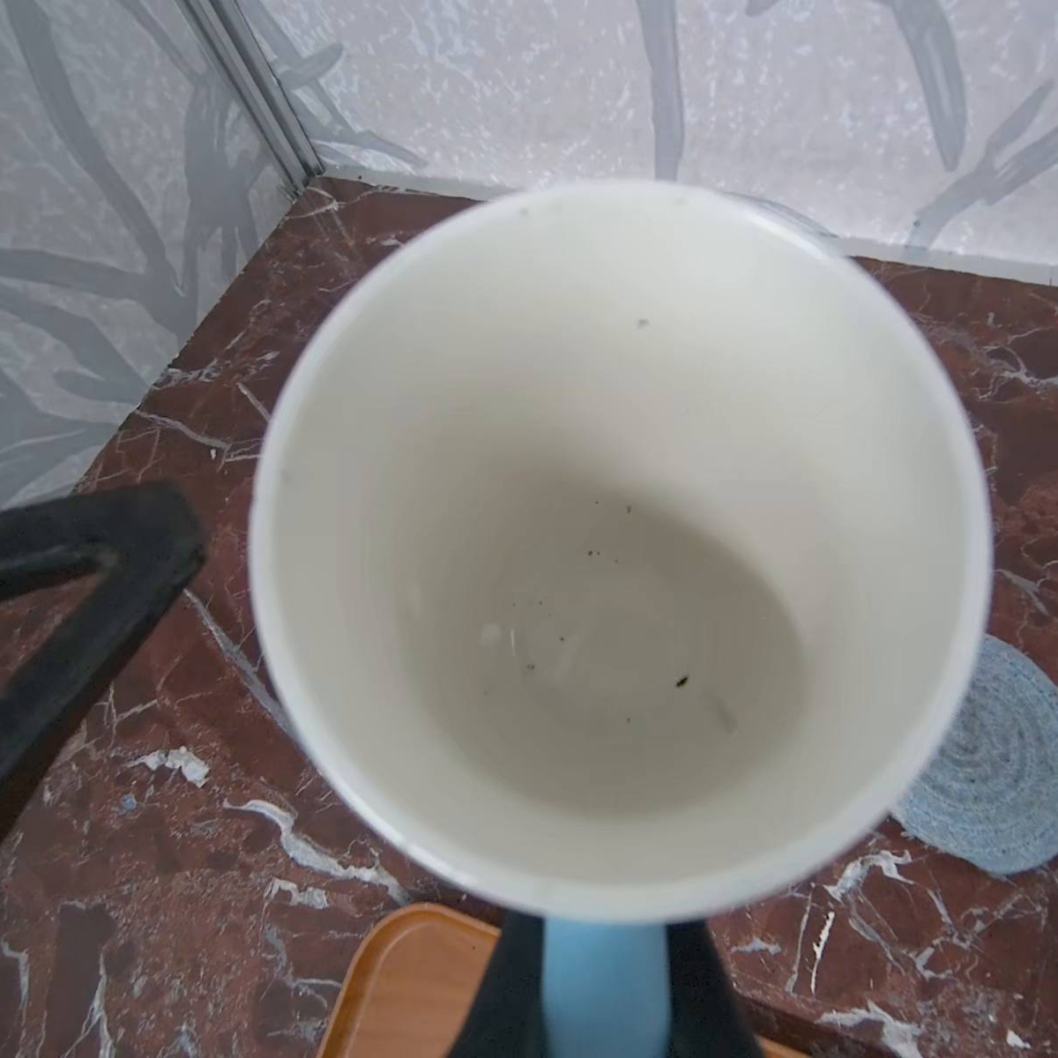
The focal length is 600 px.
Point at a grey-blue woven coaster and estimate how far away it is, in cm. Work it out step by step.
Position in the image: (997, 802)
Edge pixels: (965, 859), (1057, 687)
Apparent size = √((1057 - 965)² + (859 - 687)²) = 195 px
Actual size ≈ 9.3 cm
Depth = focal length × actual size / apparent size = 600 × 9.3 / 195 = 28.6 cm
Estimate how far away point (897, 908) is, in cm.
27.5
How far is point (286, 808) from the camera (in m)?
0.33
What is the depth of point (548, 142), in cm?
51.3
